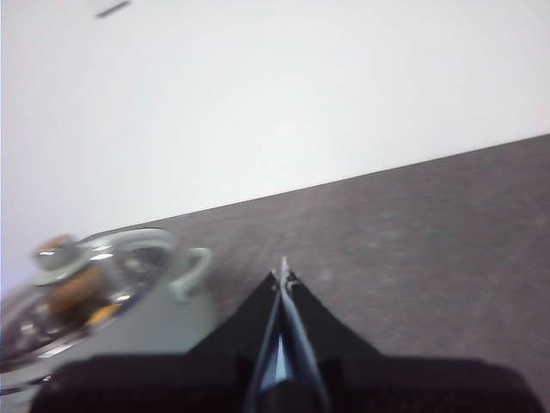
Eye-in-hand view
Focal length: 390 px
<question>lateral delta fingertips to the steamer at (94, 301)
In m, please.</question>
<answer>left 0.23 metres</answer>
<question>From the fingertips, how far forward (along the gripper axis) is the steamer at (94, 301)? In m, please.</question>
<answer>0.29 metres</answer>
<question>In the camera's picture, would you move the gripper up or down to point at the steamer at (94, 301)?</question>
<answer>down</answer>
